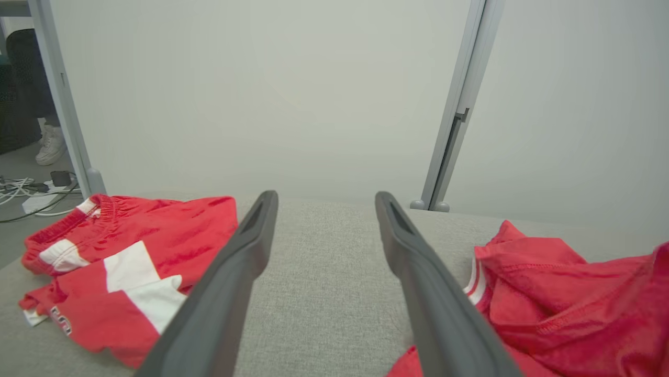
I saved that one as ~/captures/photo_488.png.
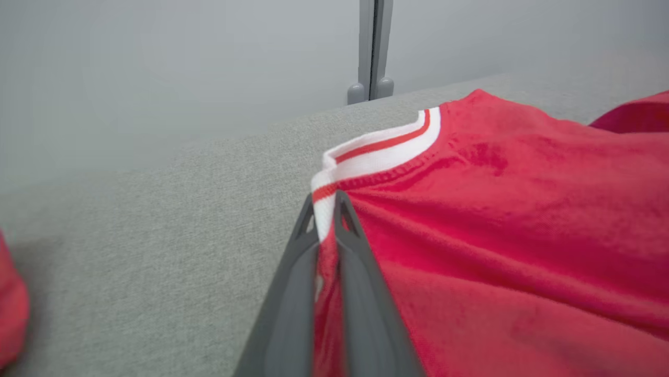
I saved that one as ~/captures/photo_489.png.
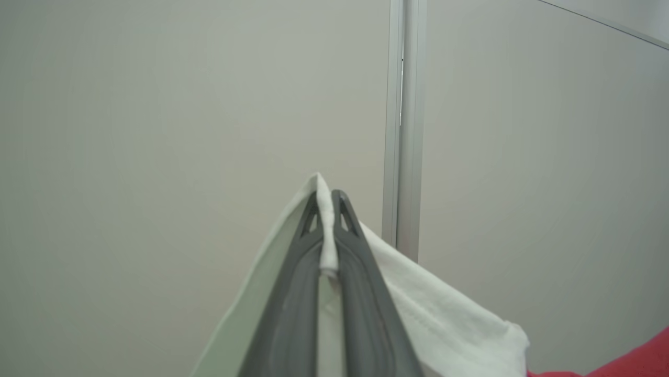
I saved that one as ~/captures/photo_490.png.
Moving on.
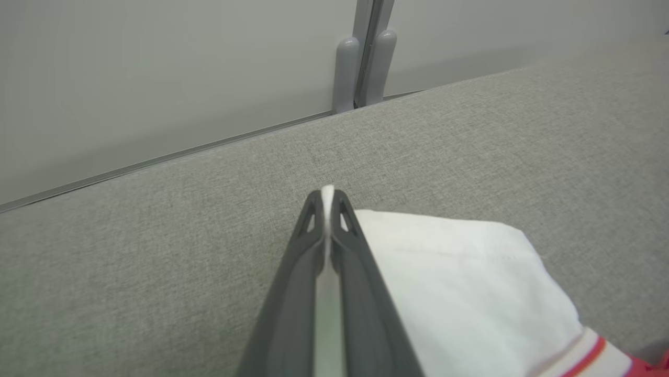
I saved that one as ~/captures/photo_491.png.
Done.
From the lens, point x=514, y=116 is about 18.6 centimetres away.
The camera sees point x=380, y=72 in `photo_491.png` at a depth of 45.1 centimetres.
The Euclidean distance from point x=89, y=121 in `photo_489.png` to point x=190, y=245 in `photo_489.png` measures 48.7 centimetres.
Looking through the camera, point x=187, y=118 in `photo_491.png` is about 42.3 centimetres away.
